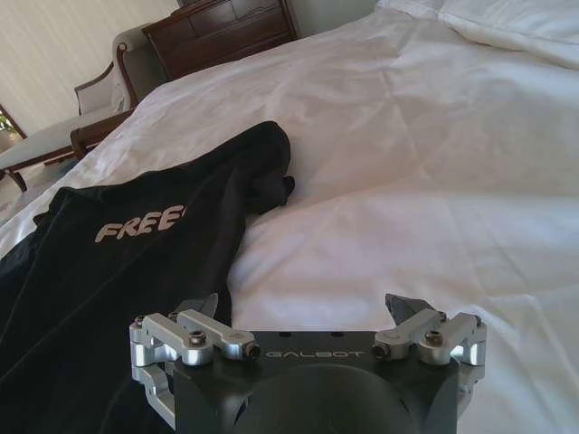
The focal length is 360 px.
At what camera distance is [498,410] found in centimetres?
20.4

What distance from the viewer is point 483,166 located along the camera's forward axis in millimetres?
383

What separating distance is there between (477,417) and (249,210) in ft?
1.172

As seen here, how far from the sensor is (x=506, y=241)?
0.928ft

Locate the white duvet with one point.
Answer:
(406, 181)

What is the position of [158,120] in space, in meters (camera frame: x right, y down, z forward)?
(-0.372, -0.295, 1.044)

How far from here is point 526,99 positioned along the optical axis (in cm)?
44.3

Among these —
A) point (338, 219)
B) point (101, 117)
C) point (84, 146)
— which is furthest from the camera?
point (101, 117)

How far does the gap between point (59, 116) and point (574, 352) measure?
4.545 metres

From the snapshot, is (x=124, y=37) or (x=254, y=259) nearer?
(x=254, y=259)

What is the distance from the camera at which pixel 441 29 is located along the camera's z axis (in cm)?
77.8

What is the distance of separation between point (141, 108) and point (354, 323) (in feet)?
4.454

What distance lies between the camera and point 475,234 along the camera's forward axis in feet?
0.979

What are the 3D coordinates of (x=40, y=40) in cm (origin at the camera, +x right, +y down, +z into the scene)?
(-230.2, -170.0, 331.3)

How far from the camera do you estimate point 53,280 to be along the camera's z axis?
0.483 m

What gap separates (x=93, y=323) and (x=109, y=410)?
0.409ft

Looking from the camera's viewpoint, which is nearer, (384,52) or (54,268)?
(54,268)

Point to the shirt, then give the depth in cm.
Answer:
[135, 262], 43.7 cm

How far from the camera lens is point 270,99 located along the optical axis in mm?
817
